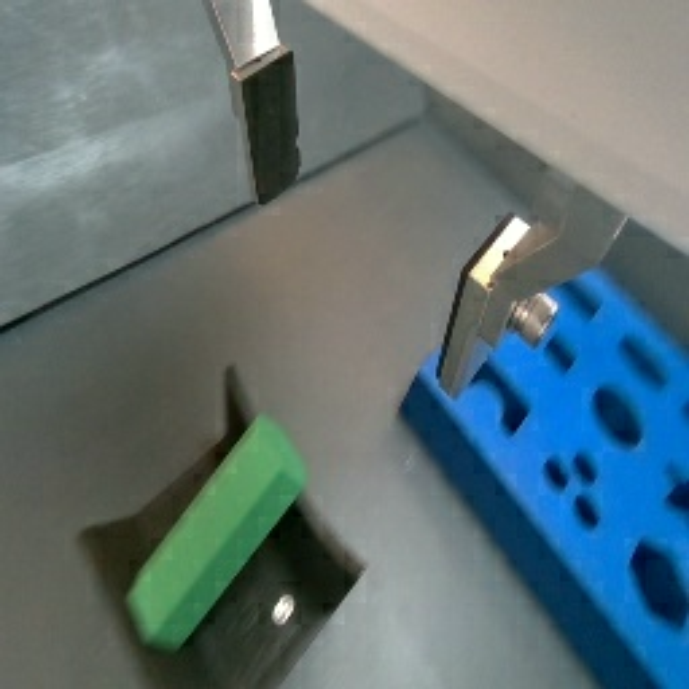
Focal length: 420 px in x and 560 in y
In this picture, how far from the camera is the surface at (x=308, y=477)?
about 31.5 centimeters
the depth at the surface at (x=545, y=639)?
about 29.8 centimeters
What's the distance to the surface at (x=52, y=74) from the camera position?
about 32.1 centimeters
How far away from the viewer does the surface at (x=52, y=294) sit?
about 32.7 centimeters
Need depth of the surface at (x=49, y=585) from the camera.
about 25.1 centimeters
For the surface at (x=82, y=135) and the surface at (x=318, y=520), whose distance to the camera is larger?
the surface at (x=82, y=135)
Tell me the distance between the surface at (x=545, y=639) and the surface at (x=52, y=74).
about 48.5 centimeters
